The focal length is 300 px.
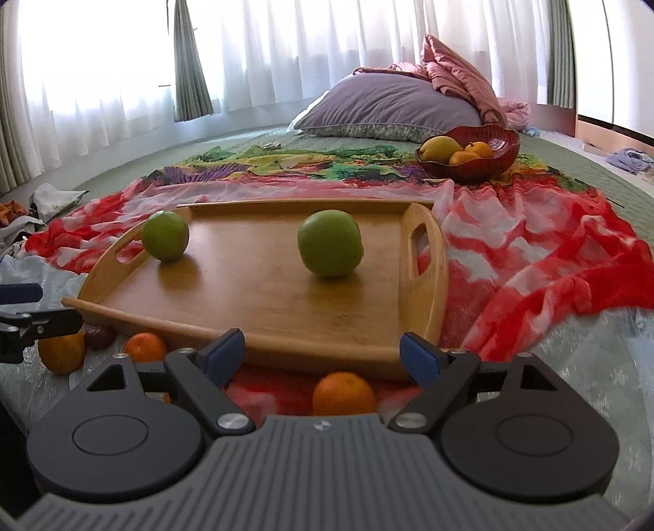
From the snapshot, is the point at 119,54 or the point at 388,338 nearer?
the point at 388,338

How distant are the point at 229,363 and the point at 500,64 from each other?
1848 mm

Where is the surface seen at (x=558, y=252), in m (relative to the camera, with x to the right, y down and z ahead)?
(0.260, -0.008, 0.264)

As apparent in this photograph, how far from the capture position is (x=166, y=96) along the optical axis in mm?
1508

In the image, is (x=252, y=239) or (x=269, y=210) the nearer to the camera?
(x=252, y=239)

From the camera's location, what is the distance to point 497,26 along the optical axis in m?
1.078

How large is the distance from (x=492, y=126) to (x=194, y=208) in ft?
2.035

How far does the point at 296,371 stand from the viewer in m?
0.187

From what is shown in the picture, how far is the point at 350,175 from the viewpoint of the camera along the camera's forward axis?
0.565m

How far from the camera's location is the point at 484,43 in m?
1.186

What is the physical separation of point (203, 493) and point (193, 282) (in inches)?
10.80

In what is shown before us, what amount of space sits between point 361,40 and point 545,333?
1706 mm

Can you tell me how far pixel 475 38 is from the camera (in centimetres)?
119.1

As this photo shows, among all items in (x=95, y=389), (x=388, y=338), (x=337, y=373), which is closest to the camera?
(x=95, y=389)

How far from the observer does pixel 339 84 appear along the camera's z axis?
1.061m

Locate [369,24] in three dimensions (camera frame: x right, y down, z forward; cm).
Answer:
(25.2, -127.7, 127.7)

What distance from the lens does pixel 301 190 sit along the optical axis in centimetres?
50.4

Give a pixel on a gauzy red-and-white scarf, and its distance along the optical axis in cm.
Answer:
[531,262], 26.1 cm
